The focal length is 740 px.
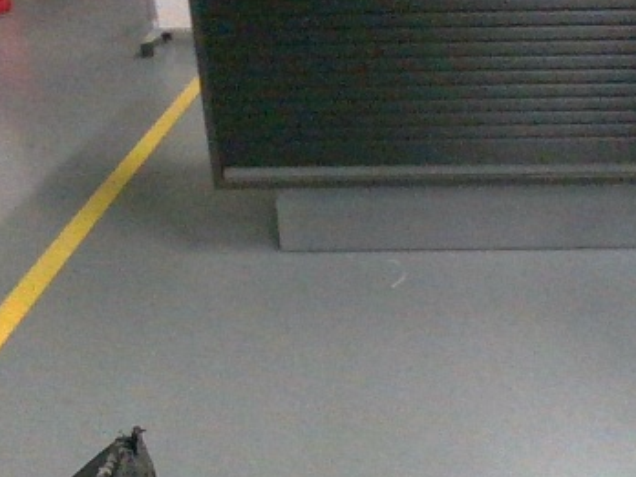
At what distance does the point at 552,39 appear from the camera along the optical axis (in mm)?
1140

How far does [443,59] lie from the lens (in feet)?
3.855

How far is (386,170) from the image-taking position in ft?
4.145

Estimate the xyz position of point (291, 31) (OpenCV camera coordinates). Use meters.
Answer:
(-0.039, -0.323, 1.189)

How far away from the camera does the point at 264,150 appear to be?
4.193 feet

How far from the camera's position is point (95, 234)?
4.993 ft

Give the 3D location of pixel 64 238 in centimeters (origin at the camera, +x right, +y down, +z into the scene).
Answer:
(-49.9, 0.3, 151.1)

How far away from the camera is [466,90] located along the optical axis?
46.90 inches

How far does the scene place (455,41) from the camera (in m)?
1.160

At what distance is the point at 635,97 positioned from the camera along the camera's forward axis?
116.3cm

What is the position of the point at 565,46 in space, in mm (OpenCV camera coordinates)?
(388, -300, 1143)

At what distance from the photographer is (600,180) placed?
122.2 centimetres
